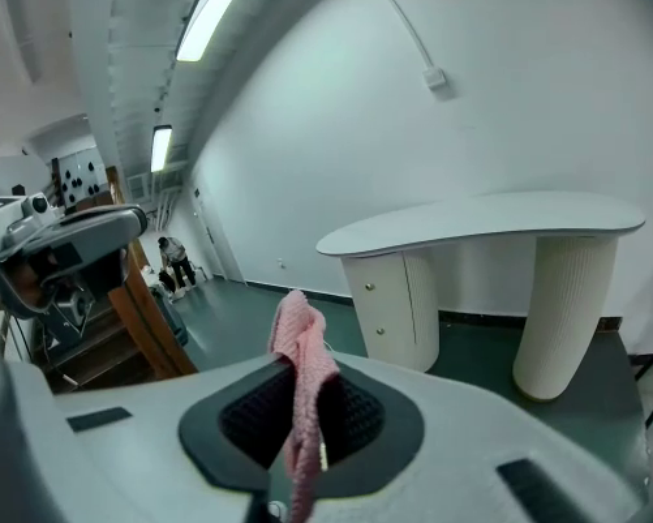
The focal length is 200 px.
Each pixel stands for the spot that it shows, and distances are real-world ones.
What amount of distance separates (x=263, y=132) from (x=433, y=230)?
1.59m

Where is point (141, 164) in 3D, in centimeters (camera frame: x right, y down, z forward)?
(-309.2, -163.0, 223.0)

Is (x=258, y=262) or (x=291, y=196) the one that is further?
(x=258, y=262)

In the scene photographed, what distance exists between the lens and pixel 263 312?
81.60 inches

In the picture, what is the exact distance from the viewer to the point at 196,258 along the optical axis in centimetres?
454.6

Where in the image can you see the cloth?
(304, 364)

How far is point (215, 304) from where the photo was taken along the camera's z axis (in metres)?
2.70

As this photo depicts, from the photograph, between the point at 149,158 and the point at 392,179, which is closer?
the point at 392,179

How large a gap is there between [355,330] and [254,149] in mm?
1814

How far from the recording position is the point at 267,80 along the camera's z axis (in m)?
1.16

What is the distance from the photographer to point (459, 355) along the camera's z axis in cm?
93.7

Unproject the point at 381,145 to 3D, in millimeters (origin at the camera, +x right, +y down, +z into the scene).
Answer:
(320, -645, 991)

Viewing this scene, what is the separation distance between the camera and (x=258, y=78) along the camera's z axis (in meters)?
1.19

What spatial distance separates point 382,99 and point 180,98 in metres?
2.27

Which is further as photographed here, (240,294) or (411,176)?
(240,294)

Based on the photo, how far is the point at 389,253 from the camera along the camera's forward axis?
0.68m

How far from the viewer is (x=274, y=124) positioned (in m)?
1.34

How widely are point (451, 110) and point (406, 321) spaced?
978 mm
